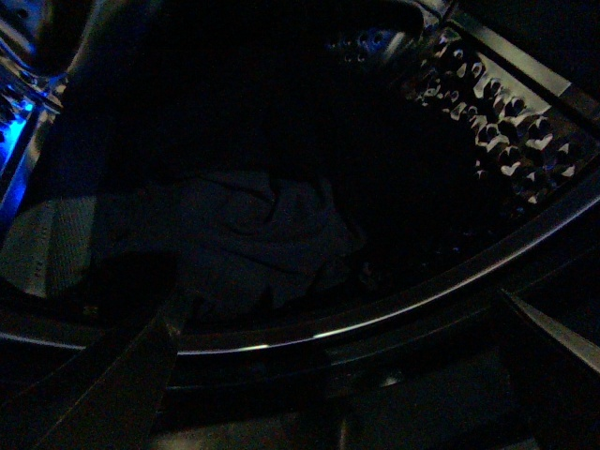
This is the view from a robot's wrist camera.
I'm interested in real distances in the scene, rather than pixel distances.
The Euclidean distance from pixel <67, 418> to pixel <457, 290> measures 0.203 meters.
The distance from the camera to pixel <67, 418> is 0.060 meters.
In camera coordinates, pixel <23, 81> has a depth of 0.350 meters.
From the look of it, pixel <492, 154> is 0.380 meters from the camera.
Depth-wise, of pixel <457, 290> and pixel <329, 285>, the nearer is pixel <457, 290>.
